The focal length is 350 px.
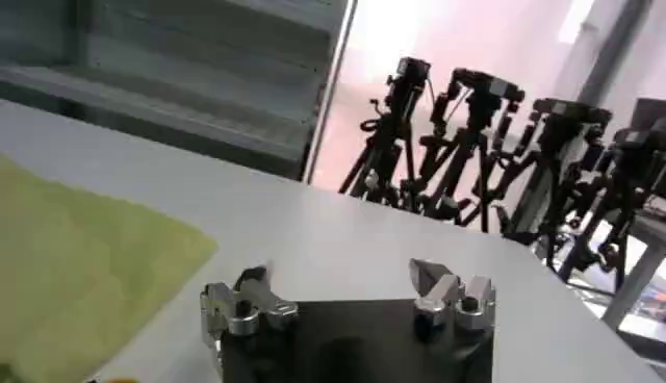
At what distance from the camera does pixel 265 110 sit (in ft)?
4.298

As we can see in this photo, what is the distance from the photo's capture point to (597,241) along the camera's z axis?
3.782ft

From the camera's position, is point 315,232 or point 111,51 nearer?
point 315,232

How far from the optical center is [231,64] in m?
1.259

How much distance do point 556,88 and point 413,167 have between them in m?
0.835

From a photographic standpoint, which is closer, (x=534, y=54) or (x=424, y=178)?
(x=424, y=178)

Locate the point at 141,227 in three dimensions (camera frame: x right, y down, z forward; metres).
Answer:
(-0.184, 0.027, 0.320)

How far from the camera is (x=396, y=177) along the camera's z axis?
123.6 cm

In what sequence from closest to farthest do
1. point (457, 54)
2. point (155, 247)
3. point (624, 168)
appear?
1. point (155, 247)
2. point (624, 168)
3. point (457, 54)

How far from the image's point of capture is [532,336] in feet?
1.117

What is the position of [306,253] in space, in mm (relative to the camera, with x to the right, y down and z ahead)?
(-32, 58, 362)

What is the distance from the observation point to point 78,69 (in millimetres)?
1182

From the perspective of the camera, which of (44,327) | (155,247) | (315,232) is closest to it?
(44,327)

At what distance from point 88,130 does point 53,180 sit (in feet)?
0.668

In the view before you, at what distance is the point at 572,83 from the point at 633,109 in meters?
0.289

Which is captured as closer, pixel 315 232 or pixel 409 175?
pixel 315 232

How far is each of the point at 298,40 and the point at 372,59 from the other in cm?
30.9

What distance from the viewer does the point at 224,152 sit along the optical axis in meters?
1.320

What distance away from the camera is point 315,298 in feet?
0.977

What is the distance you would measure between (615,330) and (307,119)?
4.208 feet

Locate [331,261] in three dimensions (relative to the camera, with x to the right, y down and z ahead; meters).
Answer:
(-0.006, 0.066, 0.361)

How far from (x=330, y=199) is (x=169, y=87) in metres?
1.032

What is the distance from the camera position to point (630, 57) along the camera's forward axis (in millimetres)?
1402
